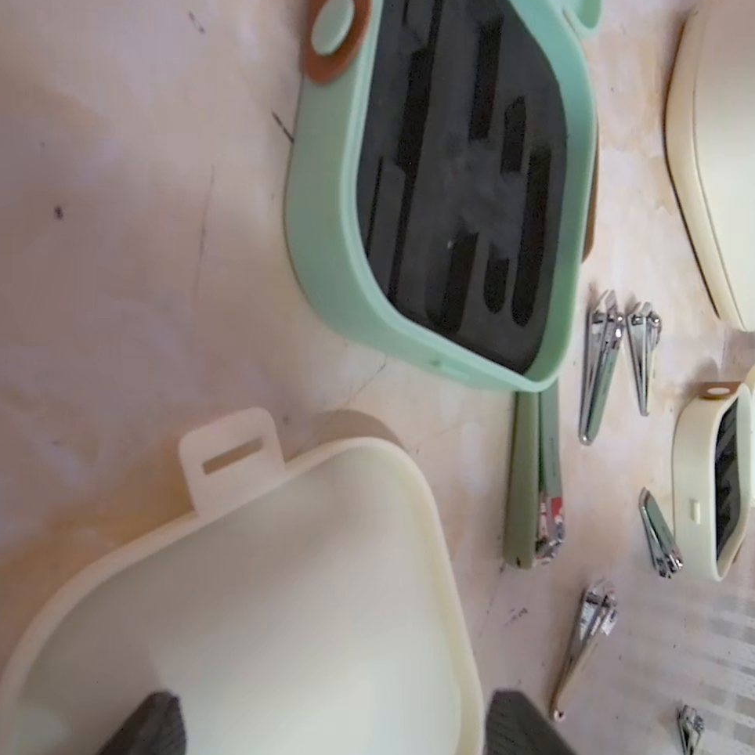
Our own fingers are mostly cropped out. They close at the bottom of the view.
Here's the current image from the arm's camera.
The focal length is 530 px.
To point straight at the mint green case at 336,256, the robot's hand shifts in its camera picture up.
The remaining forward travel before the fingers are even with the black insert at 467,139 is 9.9 centimeters.
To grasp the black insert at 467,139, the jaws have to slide right.
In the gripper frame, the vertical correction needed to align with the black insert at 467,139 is 8.8 centimeters up.
